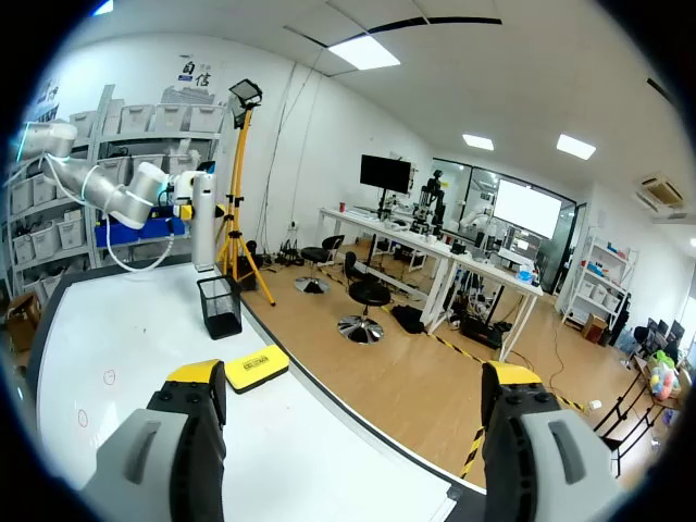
Along the depth axis, the spot at column 407, row 97 lies beyond the spot at column 507, row 284 by 1.4m.
The direct distance between the spot at column 495, row 181 and the spot at column 381, row 77 works out to 3.8m.
The distance from the spot at column 173, row 270 to the spot at column 407, row 97 is 3.7m.
Depth-wise, of the spot at column 173, row 270 and the spot at column 220, row 402, the nearer is the spot at column 220, row 402.
Relative to the camera, the spot at column 495, row 181 sits at a depth of 4.5m.
Measured from the camera, the spot at column 275, row 232 is 2.8m away.
The spot at column 381, row 77 has a depth from the camera of 2.3m.
